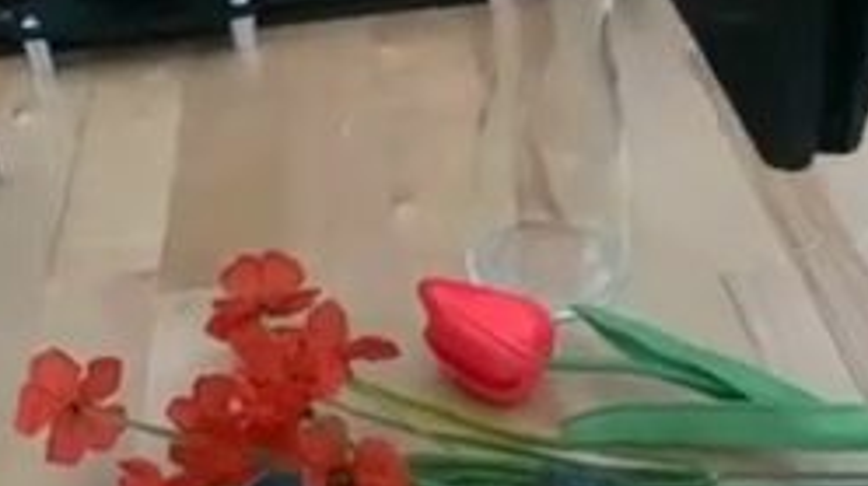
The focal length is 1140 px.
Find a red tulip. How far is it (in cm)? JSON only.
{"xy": [484, 337], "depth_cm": 36.3}
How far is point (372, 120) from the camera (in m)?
0.520
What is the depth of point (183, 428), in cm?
35.3
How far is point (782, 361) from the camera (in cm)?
38.0
